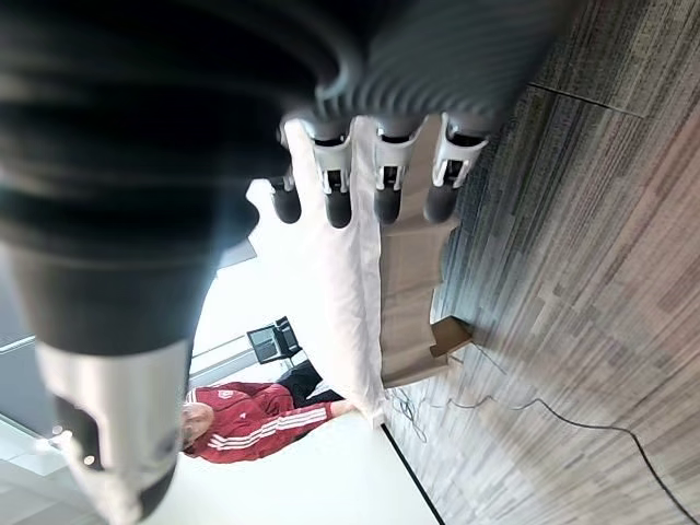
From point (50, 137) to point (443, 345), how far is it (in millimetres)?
1268

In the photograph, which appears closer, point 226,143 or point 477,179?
point 226,143

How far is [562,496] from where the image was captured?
1.172 meters

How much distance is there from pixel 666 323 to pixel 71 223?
95.2cm

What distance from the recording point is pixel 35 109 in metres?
0.050

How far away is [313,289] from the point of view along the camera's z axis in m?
0.724

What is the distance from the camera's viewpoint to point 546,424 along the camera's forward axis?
3.638 ft

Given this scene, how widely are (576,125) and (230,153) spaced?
86.6 centimetres

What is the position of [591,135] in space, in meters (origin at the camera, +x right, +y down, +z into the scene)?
(0.502, -0.282, 0.689)

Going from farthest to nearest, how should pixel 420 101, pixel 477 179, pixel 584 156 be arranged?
pixel 477 179, pixel 584 156, pixel 420 101

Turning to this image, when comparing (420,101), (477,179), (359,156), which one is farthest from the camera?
(477,179)

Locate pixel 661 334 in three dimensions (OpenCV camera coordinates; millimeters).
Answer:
(663, 112, 712)

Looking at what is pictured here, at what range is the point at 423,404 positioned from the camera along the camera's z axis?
190.0cm

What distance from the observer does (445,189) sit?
0.148 metres

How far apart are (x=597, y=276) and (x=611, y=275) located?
0.028 meters

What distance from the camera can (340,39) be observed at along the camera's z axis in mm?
64

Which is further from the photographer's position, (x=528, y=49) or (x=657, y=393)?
(x=657, y=393)

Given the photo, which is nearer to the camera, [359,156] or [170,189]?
[170,189]

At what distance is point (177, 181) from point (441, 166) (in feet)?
0.344

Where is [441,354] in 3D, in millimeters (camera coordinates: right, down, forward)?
(362, 257, 1183)

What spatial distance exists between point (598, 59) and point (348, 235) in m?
0.556

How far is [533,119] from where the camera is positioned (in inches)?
30.70

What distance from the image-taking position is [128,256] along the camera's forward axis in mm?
61
